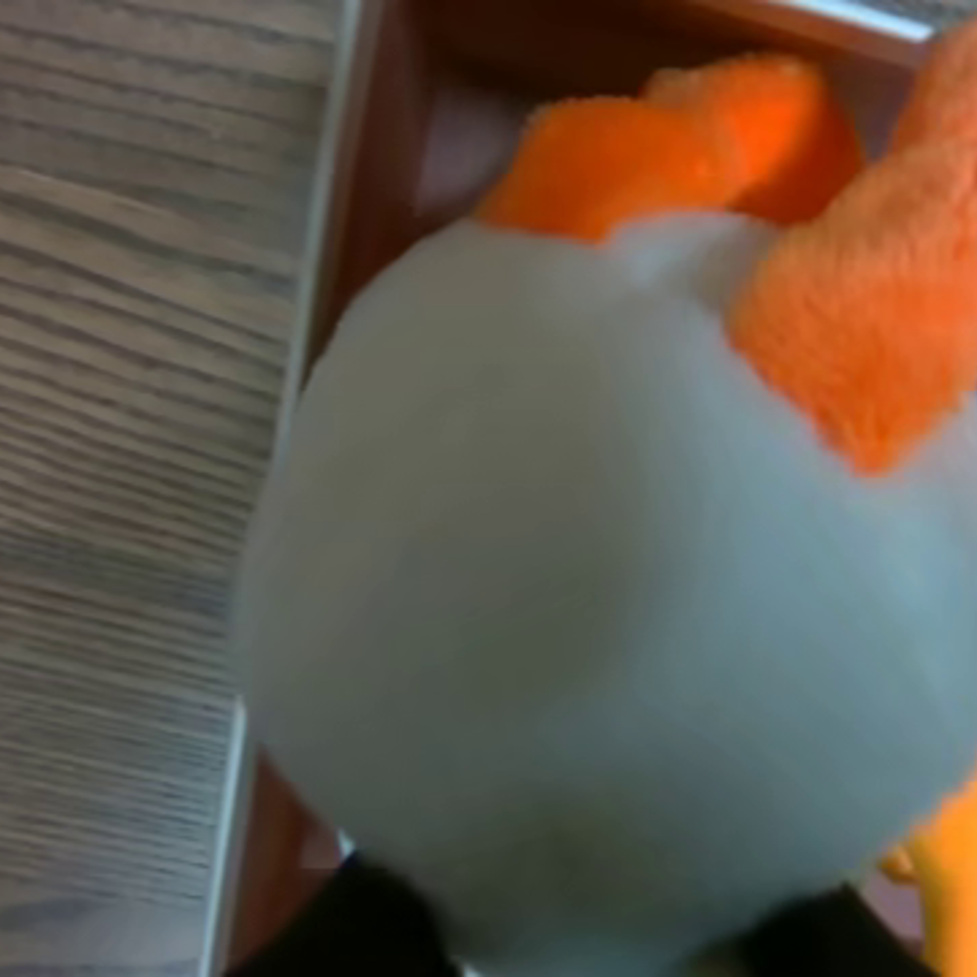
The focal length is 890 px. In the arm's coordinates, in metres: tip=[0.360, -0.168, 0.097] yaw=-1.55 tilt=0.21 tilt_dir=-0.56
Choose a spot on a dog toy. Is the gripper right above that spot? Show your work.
Dog toy: at (628, 622)
Going straight down, the gripper lands at: (590, 803)
Offset right in the picture ≈ 0.000 m
Offset up in the picture ≈ 0.032 m
Picture right, in the arm's axes = (cos(yaw), sin(yaw)) = (cos(-1.55), sin(-1.55)) = (0.021, -1.000)
Picture up, in the arm's axes = (-sin(yaw), cos(yaw)) = (1.000, 0.021)
Move = offset right · picture right + offset up · picture up = 0.000 · (0.021, -1.000) + 0.032 · (1.000, 0.021) = (0.032, 0.001) m
Goal = tip + move = (0.360, -0.168) + (0.032, 0.001) = (0.392, -0.167) m
Length of the move = √(0.032² + 0.001²) = 0.032 m
Lined up (within 0.02 m)? 0.032 ≥ 0.02, so no
